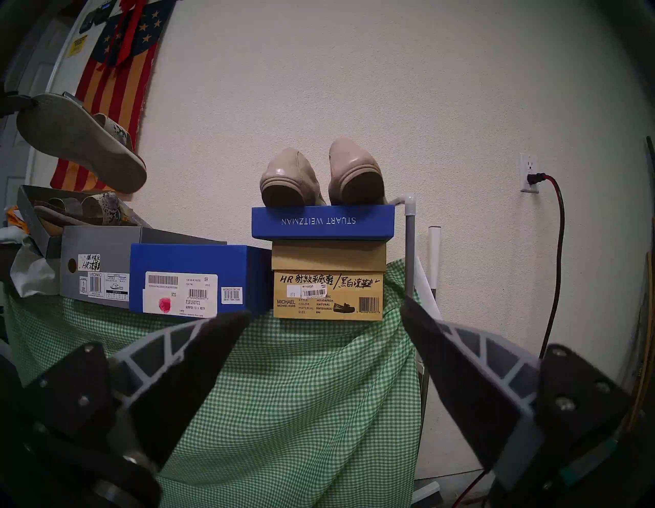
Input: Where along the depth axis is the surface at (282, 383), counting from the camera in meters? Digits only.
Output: 0.337
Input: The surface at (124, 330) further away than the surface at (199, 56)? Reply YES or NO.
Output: NO
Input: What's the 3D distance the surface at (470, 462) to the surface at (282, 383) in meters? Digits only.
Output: 0.750
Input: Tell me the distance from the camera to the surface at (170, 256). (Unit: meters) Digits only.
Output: 0.284
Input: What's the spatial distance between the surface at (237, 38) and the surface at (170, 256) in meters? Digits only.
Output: 0.718
